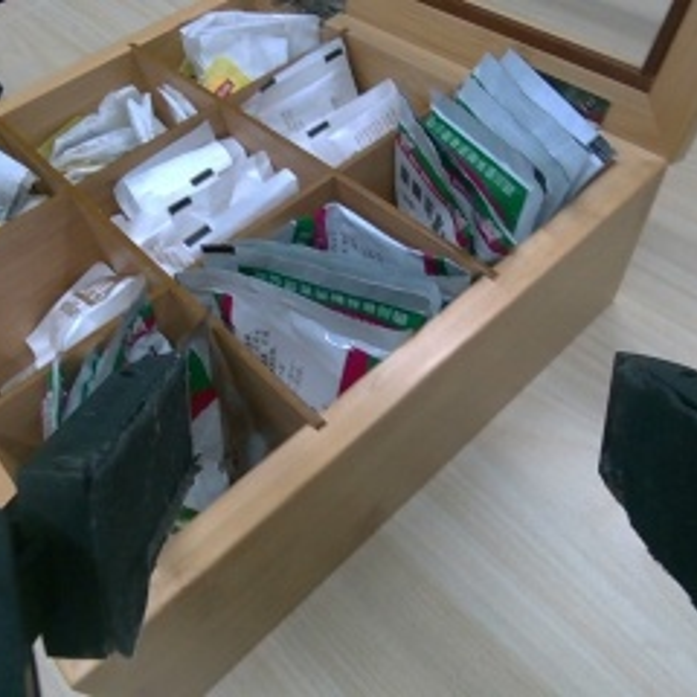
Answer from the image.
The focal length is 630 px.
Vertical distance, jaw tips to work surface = 12.2 cm
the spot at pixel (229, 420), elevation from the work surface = 4.4 cm
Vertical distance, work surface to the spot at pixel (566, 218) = 7.5 cm
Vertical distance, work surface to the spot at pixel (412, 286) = 7.5 cm
